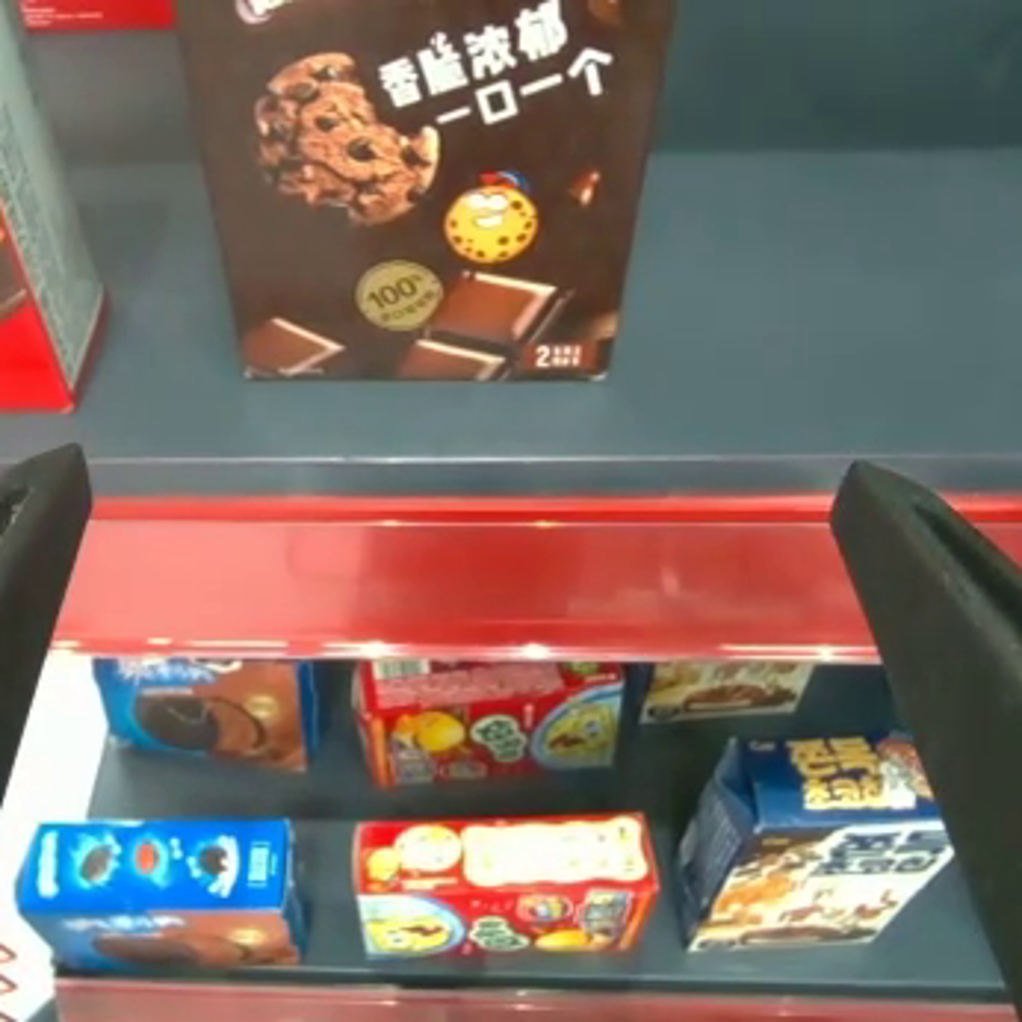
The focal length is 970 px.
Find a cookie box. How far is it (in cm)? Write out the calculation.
Pixel: (474, 884)
Endpoints: (355, 891), (654, 882)
Span in the image = sqrt((654 - 355)^2 + (891 - 882)^2) = 299 px
True span ≈ 14.7 cm
Distance from the camera = focal length * true span / span in the image = 970 * 14.7 / 299 = 47.7 cm
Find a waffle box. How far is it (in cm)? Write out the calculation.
Pixel: (426, 131)
Endpoints: (211, 190), (639, 190)
Span in the image = 639 - 211 = 428 px
True span ≈ 8.7 cm
Distance from the camera = focal length * true span / span in the image = 970 * 8.7 / 428 = 19.7 cm
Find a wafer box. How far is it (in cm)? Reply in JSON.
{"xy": [813, 843], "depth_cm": 43.5}
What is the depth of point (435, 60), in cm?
17.6
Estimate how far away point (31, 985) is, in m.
0.52
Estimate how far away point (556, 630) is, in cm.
22.4
